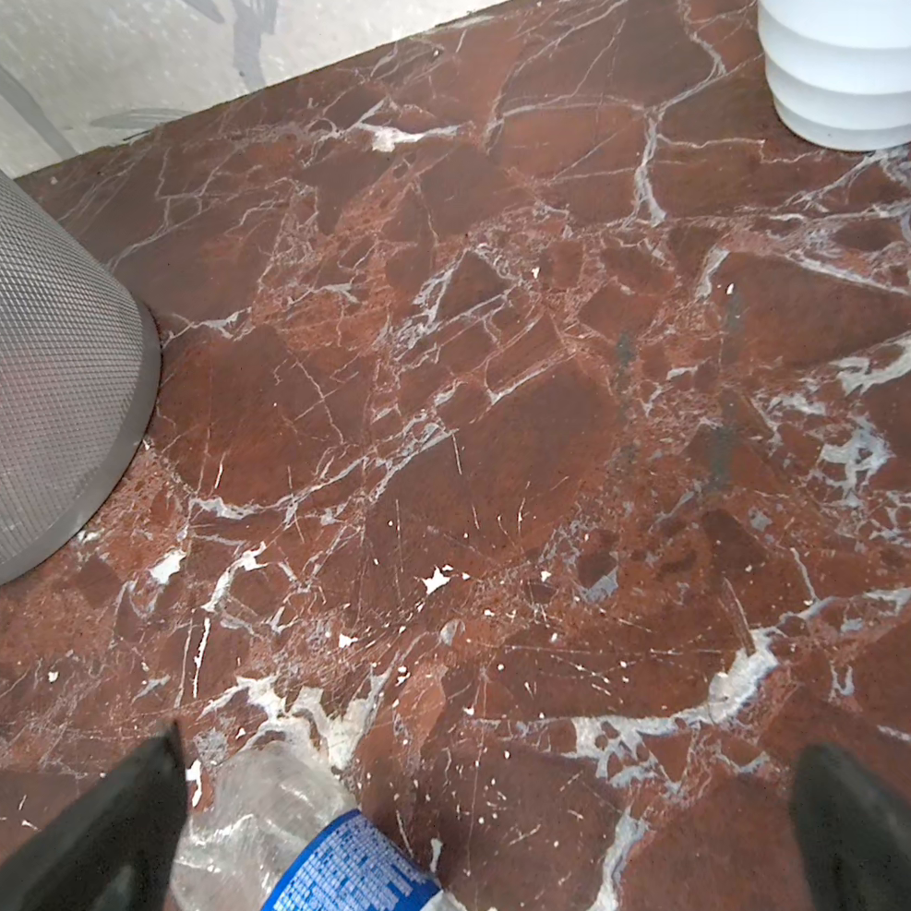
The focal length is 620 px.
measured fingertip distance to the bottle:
15.6 cm.
